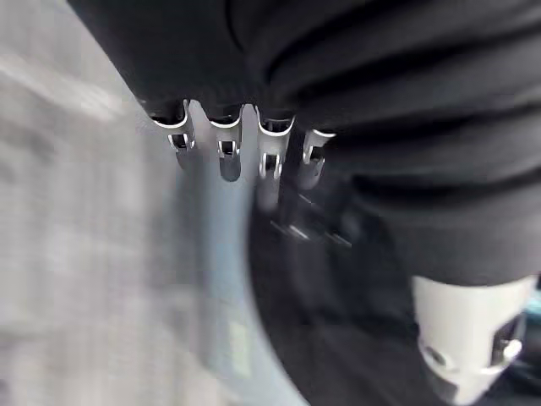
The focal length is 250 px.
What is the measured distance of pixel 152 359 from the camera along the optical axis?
53.2 cm

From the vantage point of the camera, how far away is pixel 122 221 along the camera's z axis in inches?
20.25

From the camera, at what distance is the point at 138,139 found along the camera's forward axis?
0.547 m

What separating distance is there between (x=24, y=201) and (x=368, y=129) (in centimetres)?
56.5

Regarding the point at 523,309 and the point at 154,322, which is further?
the point at 154,322

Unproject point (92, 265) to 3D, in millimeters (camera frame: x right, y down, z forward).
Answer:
(-347, 101, 476)

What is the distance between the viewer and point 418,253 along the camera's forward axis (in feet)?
0.295

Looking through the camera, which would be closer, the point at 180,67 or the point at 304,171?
the point at 180,67

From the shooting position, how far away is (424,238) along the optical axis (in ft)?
0.275

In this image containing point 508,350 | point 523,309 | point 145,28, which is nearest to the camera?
point 145,28

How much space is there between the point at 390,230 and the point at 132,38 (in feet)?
0.307

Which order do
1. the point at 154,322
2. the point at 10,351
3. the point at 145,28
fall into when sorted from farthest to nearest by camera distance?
1. the point at 154,322
2. the point at 10,351
3. the point at 145,28

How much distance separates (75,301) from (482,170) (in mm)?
593

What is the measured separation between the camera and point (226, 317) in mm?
468

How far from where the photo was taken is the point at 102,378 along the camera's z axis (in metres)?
0.472

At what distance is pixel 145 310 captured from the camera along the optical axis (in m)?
0.531

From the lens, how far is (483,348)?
10.9 cm

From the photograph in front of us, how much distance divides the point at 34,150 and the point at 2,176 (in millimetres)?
61

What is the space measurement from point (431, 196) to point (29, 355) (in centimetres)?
60.6

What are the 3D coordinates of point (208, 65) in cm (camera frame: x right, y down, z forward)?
(-1.9, -4.0, 7.1)

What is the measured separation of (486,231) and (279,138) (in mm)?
85

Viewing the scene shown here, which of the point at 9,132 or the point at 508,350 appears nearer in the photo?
the point at 508,350

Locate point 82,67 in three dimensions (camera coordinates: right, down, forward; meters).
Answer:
(-0.374, -0.274, 0.485)
